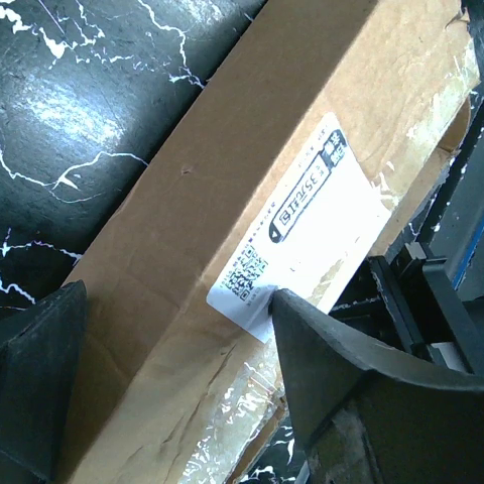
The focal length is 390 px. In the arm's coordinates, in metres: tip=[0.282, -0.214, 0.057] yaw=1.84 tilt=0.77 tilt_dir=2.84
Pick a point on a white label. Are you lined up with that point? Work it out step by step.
White label: pixel (305, 222)
Spot straight below the gripper: (179, 296)
Error right in the picture ≈ 0.038 m
Error up in the picture ≈ 0.030 m
Picture right, in the arm's axes = (cos(yaw), sin(yaw)) = (cos(1.84), sin(1.84)) = (-0.266, 0.964)
Picture up, in the arm's axes = (-sin(yaw), cos(yaw)) = (-0.964, -0.266)
Move = error right * picture right + error up * picture up = 0.038 * (-0.266, 0.964) + 0.030 * (-0.964, -0.266) = (-0.039, 0.029) m
New position = tip + move = (0.282, -0.214) + (-0.039, 0.029) = (0.243, -0.185) m
Distance to move = sqrt((-0.039)^2 + 0.029^2) = 0.049 m
Lined up (within 0.02 m)? 0.049 >= 0.02, so no
